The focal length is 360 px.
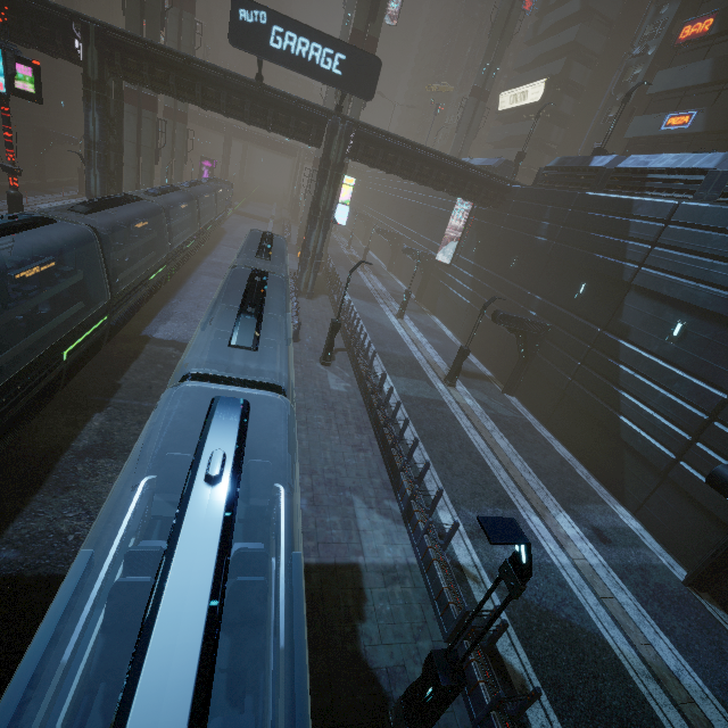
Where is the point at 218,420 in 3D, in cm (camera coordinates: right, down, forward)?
(-205, 79, 513)

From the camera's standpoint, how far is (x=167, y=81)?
67.8 feet

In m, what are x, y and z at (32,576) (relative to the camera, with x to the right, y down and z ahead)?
(-7.51, 4.80, 8.24)

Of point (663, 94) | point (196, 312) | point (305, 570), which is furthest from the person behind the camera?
point (663, 94)

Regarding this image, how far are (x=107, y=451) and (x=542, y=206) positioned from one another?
2615cm

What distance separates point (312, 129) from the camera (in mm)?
22594

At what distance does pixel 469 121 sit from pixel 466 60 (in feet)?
115

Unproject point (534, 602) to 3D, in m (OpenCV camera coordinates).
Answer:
(4.74, 6.64, 10.14)

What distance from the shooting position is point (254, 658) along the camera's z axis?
13.6 feet

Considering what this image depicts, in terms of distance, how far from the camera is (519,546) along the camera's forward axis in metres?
4.50

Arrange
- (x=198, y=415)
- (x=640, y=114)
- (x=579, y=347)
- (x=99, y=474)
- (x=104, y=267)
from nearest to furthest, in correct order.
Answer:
(x=198, y=415) < (x=99, y=474) < (x=104, y=267) < (x=579, y=347) < (x=640, y=114)

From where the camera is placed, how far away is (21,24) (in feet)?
59.8

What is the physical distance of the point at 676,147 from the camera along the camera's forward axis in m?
25.8

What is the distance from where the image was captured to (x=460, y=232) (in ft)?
109

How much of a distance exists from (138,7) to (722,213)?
3735 cm

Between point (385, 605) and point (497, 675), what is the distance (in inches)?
111

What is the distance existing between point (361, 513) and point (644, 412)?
12.8 meters

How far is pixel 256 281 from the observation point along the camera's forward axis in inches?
437

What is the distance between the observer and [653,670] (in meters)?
9.37

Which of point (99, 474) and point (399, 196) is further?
point (399, 196)

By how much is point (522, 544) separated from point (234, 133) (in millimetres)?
80738

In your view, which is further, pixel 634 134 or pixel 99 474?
pixel 634 134

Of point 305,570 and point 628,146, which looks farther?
point 628,146
